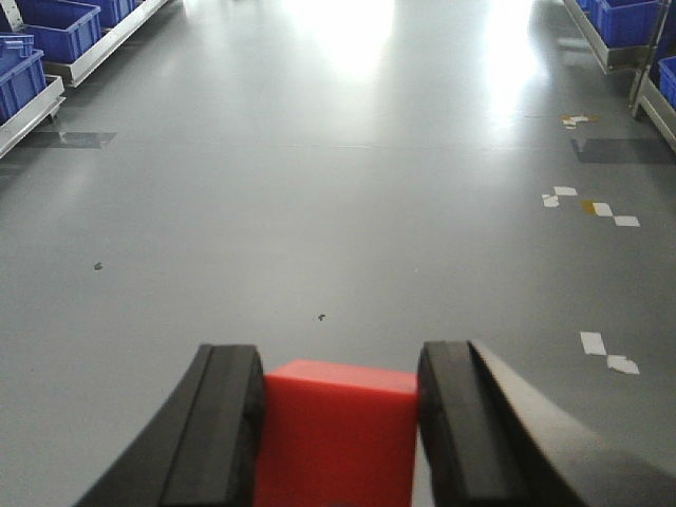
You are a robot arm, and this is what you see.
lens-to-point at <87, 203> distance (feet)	6.3
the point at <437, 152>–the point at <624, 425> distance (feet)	3.8
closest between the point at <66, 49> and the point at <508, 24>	point at <66, 49>
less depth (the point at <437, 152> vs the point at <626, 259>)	point at <626, 259>
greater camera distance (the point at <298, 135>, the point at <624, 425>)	point at <298, 135>
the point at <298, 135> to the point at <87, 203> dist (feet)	2.8
